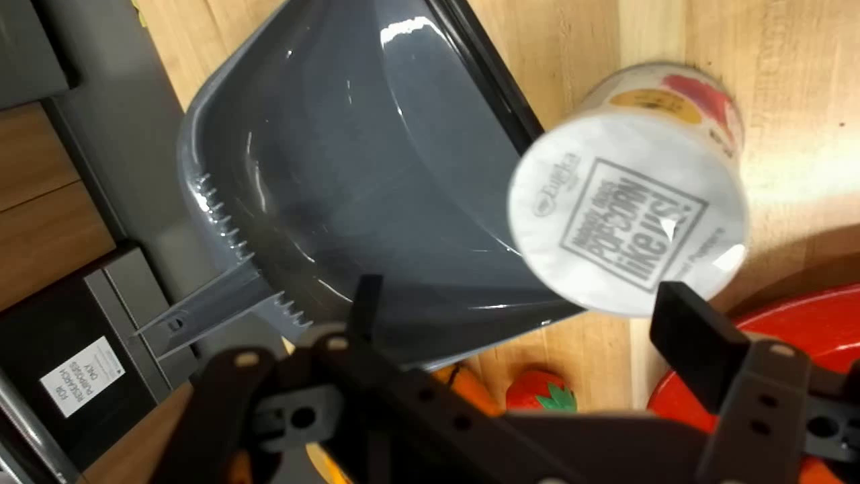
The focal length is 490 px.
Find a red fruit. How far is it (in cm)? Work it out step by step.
Position in the image: (531, 388)
Edge pixels: (508, 389), (572, 391)
Size in pixels = √((572 − 508)² + (391 − 389)²) = 64 px
Physical size ≈ 4.4 cm
Depth = focal length × physical size ÷ size in pixels = 490 × 4.4 ÷ 64 = 33.7 cm
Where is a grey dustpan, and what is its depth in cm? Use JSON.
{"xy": [349, 154], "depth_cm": 31.9}
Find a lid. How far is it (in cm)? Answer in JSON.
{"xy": [617, 228], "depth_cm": 17.7}
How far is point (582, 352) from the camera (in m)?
0.330
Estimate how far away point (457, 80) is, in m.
0.265
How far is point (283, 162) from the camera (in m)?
0.335
